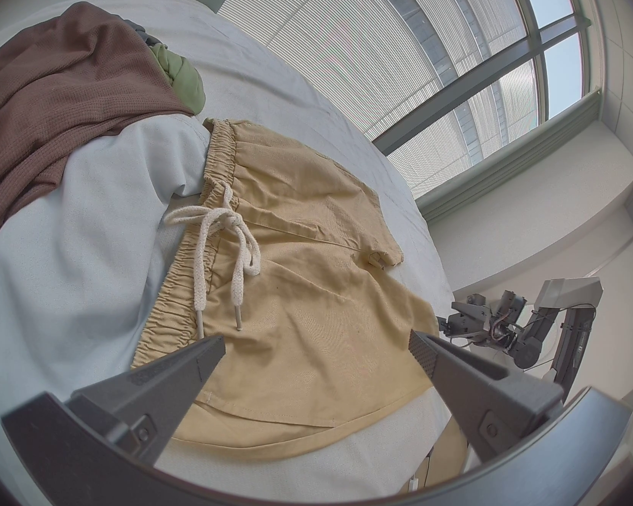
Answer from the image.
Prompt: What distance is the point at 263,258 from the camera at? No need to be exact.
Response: Maybe 7 in.

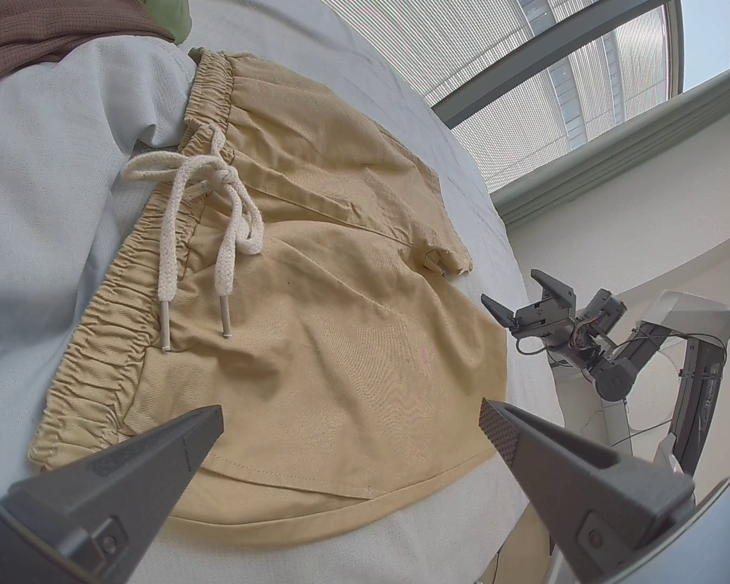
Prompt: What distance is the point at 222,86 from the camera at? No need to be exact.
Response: Maybe 6 in.

